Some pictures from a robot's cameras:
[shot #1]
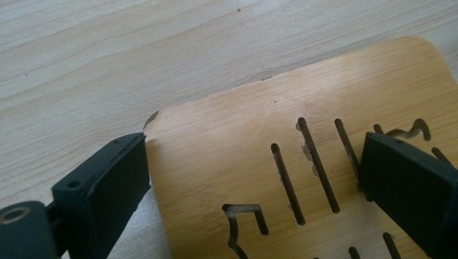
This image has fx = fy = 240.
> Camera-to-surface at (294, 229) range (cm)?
Roughly 8.5 centimetres.
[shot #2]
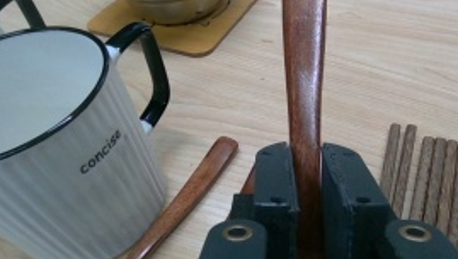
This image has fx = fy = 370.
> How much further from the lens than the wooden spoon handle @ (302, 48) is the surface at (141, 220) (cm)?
The surface at (141, 220) is farther by 11.1 centimetres.
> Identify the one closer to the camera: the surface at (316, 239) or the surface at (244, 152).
The surface at (316, 239), by the look of it.
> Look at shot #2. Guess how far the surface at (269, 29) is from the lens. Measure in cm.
About 34.0 centimetres from the camera.
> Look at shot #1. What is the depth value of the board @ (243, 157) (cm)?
9.0 centimetres from the camera.
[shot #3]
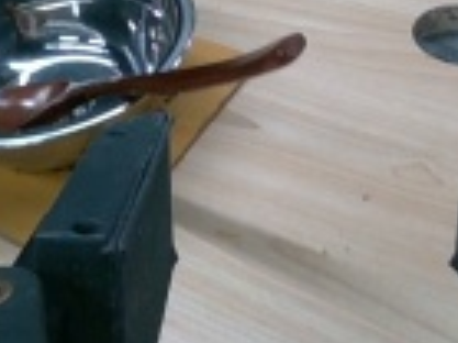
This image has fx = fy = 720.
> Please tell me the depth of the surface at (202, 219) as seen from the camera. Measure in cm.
Somewhere near 29.2 centimetres.
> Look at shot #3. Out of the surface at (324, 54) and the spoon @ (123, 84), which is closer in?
The spoon @ (123, 84) is in front.
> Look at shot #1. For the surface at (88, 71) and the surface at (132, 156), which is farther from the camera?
The surface at (88, 71), it's more distant.
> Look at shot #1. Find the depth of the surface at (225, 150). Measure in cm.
It's about 9.0 centimetres away.
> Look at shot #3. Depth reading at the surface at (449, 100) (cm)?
Somewhere near 32.4 centimetres.
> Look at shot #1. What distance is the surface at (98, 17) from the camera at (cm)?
The camera is 13.6 centimetres from the surface at (98, 17).
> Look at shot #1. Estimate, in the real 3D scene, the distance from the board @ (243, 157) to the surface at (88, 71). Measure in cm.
About 9.9 centimetres.
